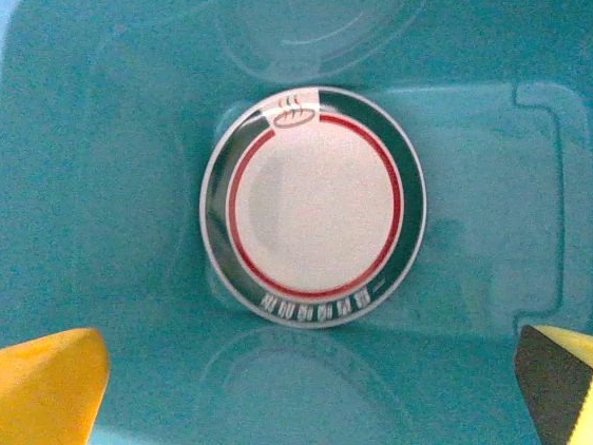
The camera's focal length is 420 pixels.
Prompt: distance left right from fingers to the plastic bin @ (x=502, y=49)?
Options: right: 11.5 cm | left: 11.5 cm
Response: right: 11.5 cm

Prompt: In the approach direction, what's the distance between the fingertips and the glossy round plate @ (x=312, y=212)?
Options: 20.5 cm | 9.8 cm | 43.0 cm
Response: 20.5 cm

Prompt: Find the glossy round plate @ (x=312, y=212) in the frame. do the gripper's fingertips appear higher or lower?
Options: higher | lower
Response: lower

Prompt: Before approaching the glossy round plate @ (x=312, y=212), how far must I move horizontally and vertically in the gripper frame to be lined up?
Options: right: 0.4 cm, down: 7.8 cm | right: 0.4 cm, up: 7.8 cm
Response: right: 0.4 cm, down: 7.8 cm

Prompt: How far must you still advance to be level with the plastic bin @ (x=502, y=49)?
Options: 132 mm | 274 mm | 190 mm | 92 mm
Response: 190 mm

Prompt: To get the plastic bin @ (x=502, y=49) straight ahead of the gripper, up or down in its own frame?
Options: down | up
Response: up

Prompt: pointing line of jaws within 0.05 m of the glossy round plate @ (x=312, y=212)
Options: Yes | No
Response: No

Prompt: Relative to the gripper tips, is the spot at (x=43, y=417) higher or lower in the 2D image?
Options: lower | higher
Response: lower

